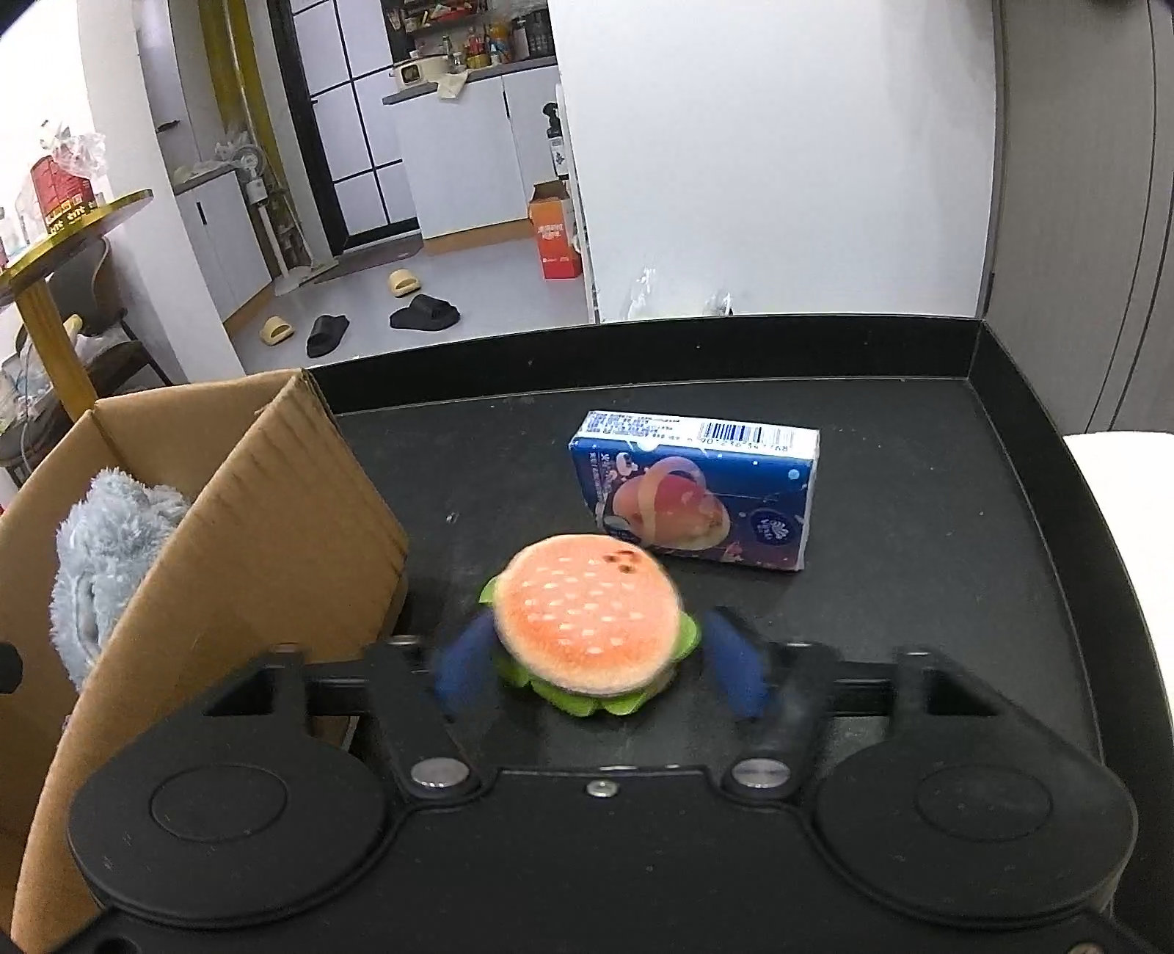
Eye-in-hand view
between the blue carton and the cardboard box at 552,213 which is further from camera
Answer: The cardboard box.
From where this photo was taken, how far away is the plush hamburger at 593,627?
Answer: 13.4 centimetres.
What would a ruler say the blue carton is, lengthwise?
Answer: 6.8 centimetres.
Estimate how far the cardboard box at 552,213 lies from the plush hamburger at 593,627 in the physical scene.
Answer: 158.3 centimetres.
